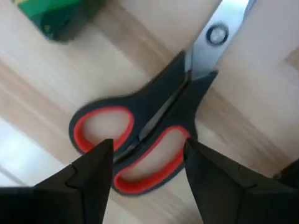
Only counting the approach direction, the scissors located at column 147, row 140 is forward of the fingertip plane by 2.3 centimetres.
